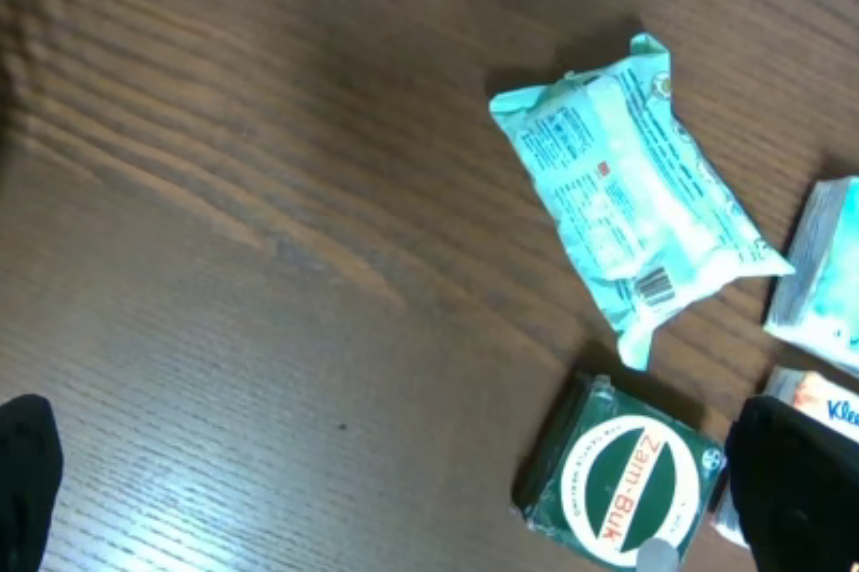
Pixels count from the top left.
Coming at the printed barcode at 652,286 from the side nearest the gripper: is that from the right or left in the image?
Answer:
Left.
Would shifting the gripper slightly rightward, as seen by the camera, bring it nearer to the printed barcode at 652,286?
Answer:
Yes.
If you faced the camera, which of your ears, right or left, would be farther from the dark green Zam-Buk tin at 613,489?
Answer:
Right.
